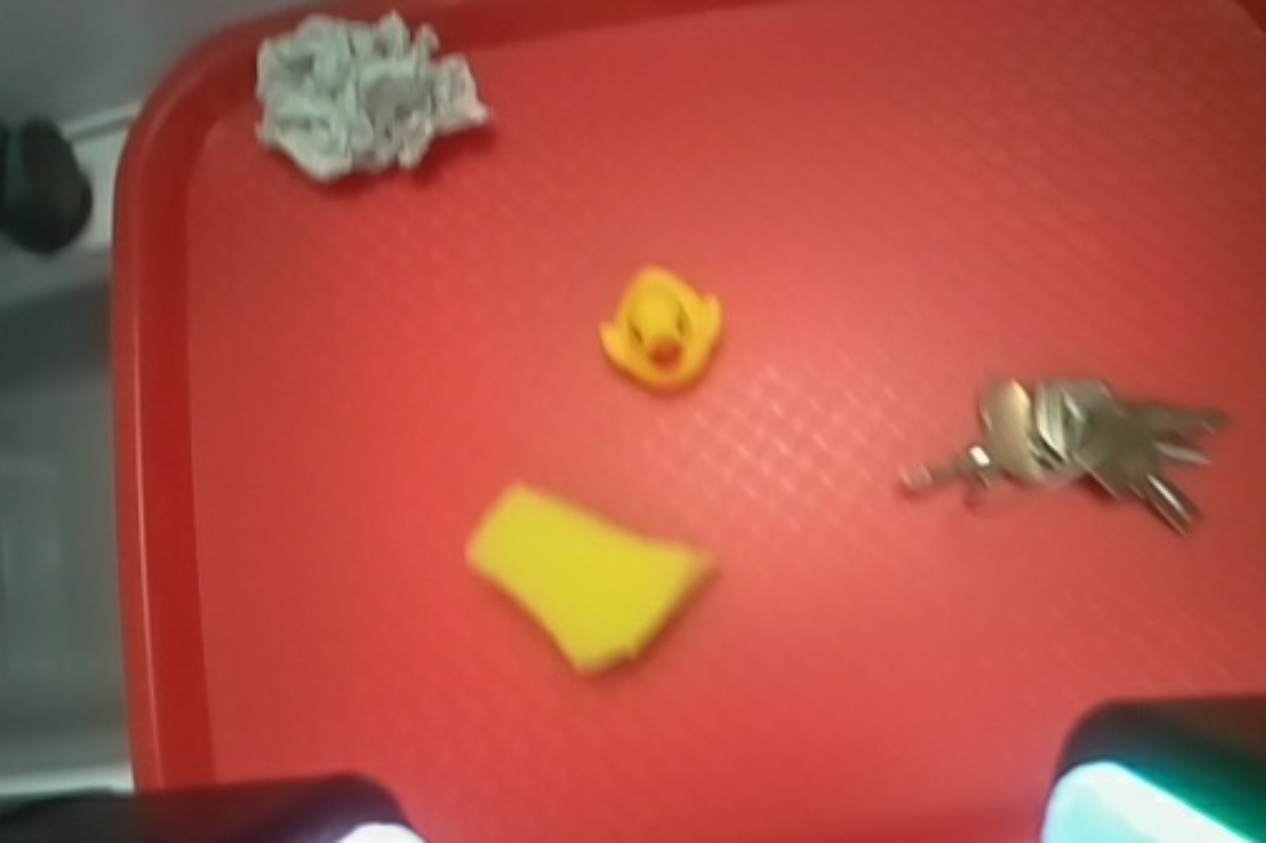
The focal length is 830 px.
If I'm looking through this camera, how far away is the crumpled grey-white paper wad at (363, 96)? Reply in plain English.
About 234 mm from the camera.
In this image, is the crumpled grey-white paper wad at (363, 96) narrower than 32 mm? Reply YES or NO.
NO
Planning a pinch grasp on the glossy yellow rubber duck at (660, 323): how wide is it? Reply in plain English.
Probably around 31 mm.
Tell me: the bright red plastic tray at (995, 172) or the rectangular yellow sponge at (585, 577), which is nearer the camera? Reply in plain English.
the rectangular yellow sponge
